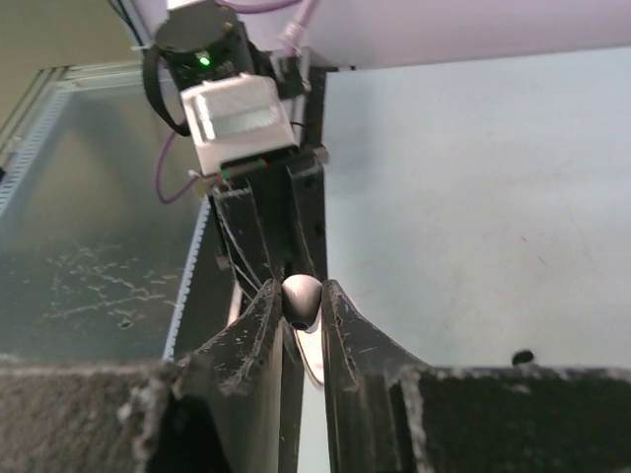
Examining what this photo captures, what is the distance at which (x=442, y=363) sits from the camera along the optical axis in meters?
0.431

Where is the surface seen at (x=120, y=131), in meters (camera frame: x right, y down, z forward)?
(-0.336, -0.181, 0.722)

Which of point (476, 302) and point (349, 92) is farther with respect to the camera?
point (349, 92)

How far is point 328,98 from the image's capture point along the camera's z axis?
69.2cm

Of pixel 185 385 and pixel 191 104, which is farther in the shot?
pixel 191 104

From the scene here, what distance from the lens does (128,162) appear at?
0.674 m

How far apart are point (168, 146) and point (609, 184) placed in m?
0.622

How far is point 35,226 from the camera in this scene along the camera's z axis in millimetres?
622

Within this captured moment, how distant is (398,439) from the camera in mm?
35

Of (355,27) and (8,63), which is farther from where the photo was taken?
(8,63)

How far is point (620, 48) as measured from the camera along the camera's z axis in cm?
65.6

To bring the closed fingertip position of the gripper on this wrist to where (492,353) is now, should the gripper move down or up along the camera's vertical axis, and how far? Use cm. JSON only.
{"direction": "down", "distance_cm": 10.0}

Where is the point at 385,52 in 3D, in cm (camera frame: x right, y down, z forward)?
(12.6, -33.5, 77.5)

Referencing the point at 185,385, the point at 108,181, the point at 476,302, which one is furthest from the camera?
the point at 108,181

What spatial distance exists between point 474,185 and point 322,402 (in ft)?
1.079

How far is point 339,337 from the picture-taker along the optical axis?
3.65 inches

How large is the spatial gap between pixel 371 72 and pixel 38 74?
27.76 inches

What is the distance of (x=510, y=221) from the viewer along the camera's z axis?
0.514 meters

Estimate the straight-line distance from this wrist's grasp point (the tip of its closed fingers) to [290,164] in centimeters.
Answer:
11.9

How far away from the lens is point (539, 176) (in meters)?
0.543

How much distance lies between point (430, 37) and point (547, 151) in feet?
1.036

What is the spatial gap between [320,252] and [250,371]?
0.201 m

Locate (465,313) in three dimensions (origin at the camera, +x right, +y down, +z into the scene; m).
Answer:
(0.161, 0.083, 0.457)

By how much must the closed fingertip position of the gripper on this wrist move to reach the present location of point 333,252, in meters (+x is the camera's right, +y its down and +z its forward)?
(0.027, 0.002, 0.374)

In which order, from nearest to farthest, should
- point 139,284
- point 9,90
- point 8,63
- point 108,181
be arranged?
point 139,284, point 108,181, point 9,90, point 8,63

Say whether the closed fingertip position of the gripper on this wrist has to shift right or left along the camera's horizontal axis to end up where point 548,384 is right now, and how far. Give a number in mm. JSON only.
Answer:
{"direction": "right", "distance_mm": 23}

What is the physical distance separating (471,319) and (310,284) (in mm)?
363
